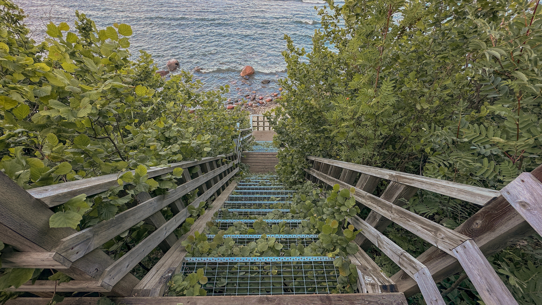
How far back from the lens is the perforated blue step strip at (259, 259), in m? Roughly 1.363m.
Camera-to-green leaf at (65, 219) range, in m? Roughly 0.759m.
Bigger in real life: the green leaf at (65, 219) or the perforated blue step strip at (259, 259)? The perforated blue step strip.
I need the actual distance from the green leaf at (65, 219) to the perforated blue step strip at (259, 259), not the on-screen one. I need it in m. Roughly 0.930m.
